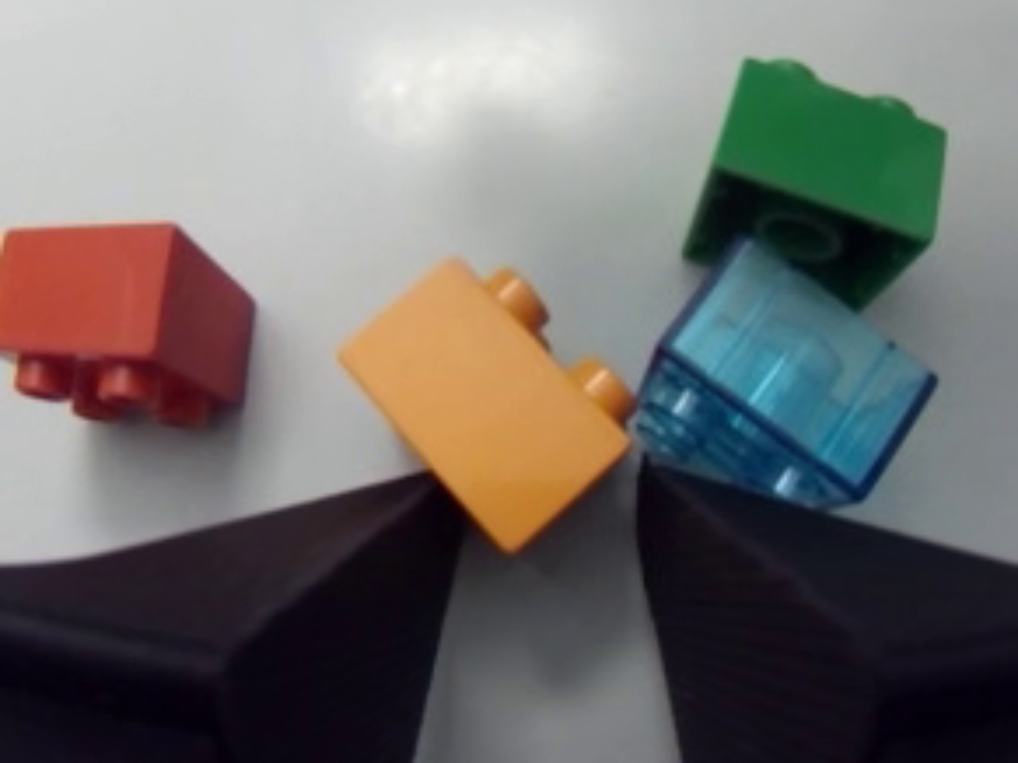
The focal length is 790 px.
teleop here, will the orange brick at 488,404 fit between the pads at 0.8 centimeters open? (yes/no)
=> No.
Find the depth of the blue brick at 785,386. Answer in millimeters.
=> 91 millimeters.
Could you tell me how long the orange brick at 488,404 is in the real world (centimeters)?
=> 3.2 centimeters.
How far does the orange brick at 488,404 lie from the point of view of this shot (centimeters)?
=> 9.2 centimeters.
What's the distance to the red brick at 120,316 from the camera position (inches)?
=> 3.7 inches.
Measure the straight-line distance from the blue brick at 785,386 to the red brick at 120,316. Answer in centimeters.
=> 8.5 centimeters.
